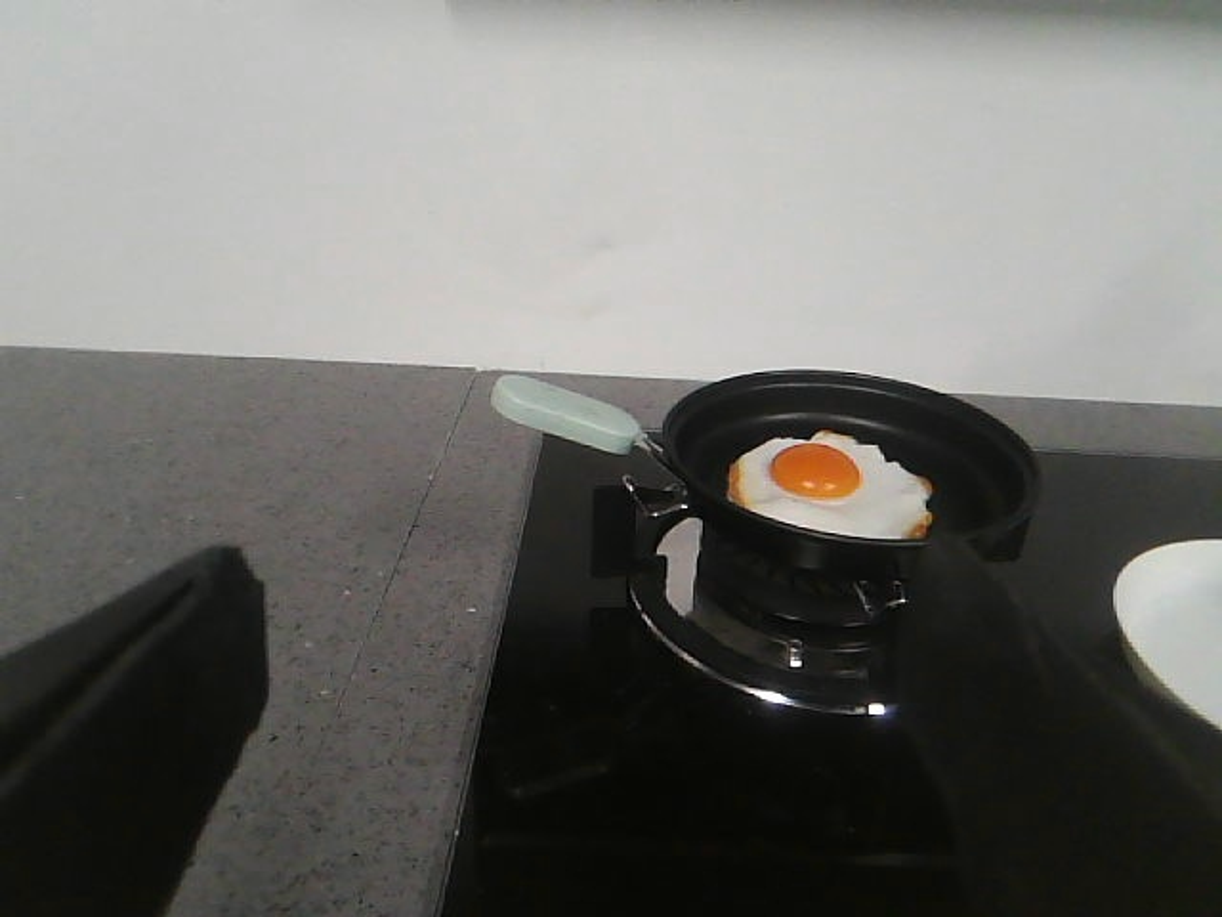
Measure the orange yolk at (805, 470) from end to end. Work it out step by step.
Actual span: about 3.8 cm
Edge pixels: (772, 470), (858, 470)
Span in the image = 858 - 772 = 86 px
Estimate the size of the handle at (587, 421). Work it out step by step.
Actual span: about 6.6 cm
Edge pixels: (494, 390), (641, 439)
Span in the image = sqrt((641 - 494)^2 + (439 - 390)^2) = 155 px
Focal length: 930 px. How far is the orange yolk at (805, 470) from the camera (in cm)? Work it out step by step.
Distance from the camera = focal length * actual span / span in the image = 930 * 3.8 / 86 = 41.1 cm
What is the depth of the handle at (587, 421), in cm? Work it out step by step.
Distance from the camera = focal length * actual span / span in the image = 930 * 6.6 / 155 = 39.6 cm
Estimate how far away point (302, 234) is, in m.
0.67
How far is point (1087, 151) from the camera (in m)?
0.63
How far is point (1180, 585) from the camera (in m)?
0.46
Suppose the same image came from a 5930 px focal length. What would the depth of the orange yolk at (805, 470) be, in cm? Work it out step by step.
Distance from the camera = focal length * actual span / span in the image = 5930 * 3.8 / 86 = 262.0 cm
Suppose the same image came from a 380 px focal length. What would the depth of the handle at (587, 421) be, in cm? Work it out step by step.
Distance from the camera = focal length * actual span / span in the image = 380 * 6.6 / 155 = 16.2 cm
